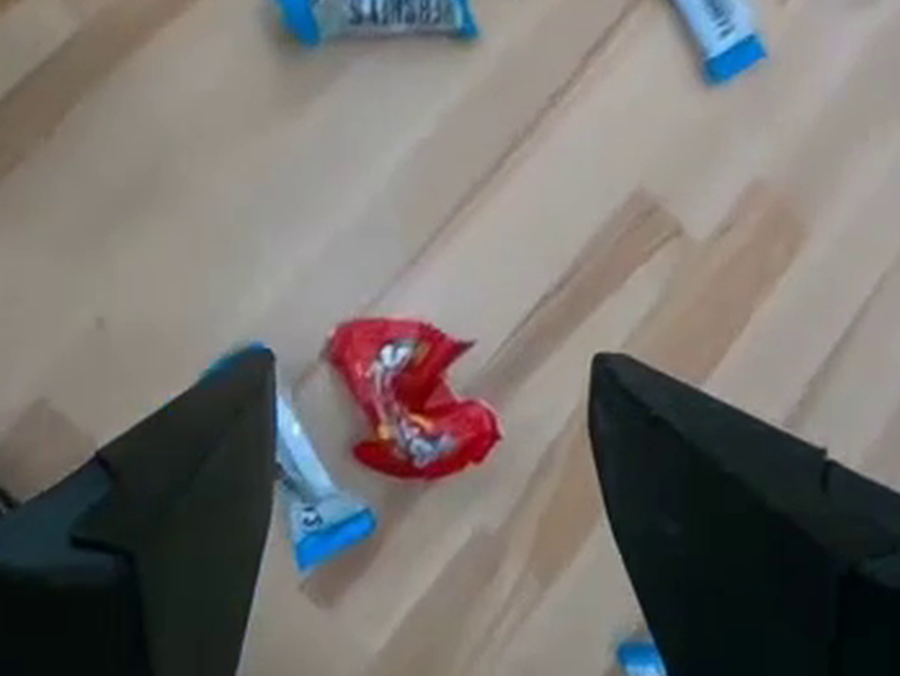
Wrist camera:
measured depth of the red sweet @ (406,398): 13 inches.
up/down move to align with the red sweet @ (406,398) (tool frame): 5 inches down.
